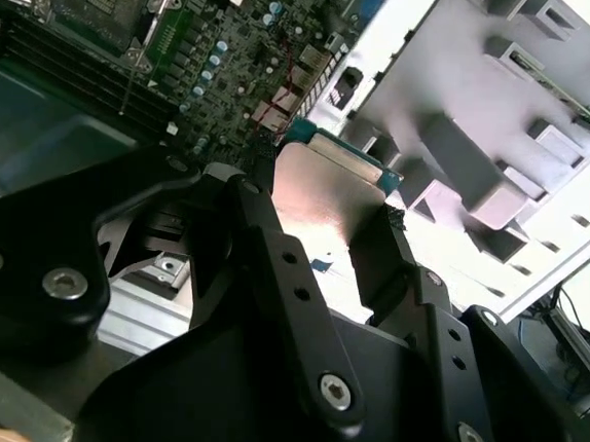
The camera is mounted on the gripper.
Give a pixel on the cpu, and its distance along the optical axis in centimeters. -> (324,207), 14.8 centimetres
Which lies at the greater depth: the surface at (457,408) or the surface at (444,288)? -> surface at (444,288)
